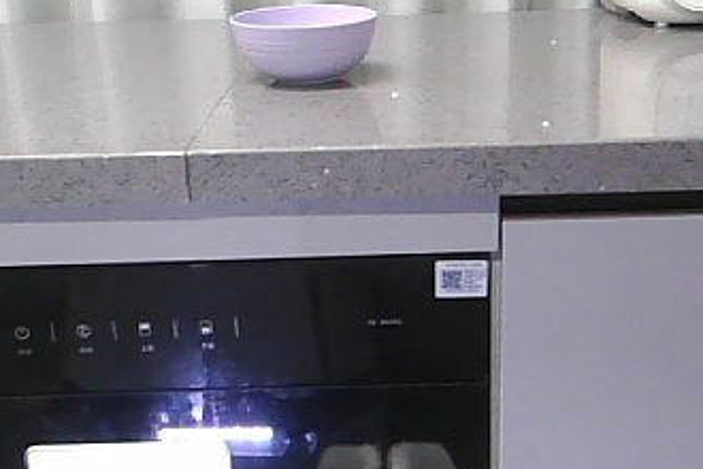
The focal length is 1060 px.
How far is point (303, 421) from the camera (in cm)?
84.1
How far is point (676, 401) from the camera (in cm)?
83.6
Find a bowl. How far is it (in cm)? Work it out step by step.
Pixel: (305, 45)
Opposite edges: (237, 44), (369, 44)
Apparent span = 369 - 237 = 132 px
Physical span: about 11.5 cm
Depth = focal length * physical span / apparent span = 1060 * 11.5 / 132 = 92.3 cm
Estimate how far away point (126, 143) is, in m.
0.77
